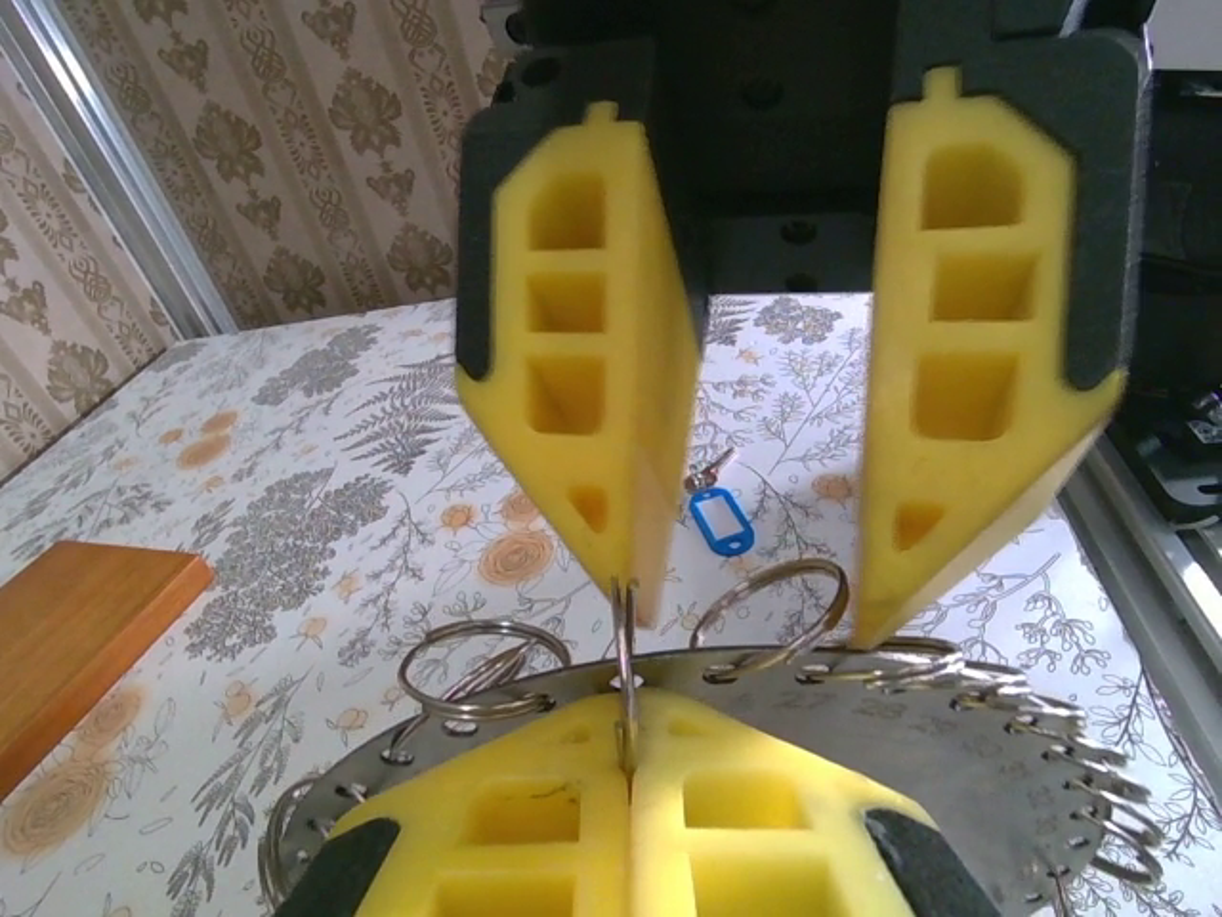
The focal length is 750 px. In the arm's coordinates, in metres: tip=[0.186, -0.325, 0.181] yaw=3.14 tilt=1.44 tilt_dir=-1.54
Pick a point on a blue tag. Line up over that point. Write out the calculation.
Blue tag: pixel (720, 518)
Where the gripper would land: below the image
Offset right in the image ≈ 0.012 m
Offset up in the image ≈ 0.229 m
Image right, in the arm's axes = (cos(yaw), sin(yaw)) = (cos(3.14), sin(3.14)) = (-1.000, 0.002)
Image up, in the arm's axes = (-sin(yaw), cos(yaw)) = (-0.002, -1.000)
Move = offset right × image right + offset up × image up = 0.012 × (-1.000, 0.002) + 0.229 × (-0.002, -1.000) = (-0.012, -0.229) m
New position = tip + move = (0.186, -0.325) + (-0.012, -0.229) = (0.174, -0.554) m
Length of the move = √((-0.012)² + (-0.229)²) = 0.229 m
Lined up to begin with (within 0.02 m)? 0.229 ≥ 0.02, so no
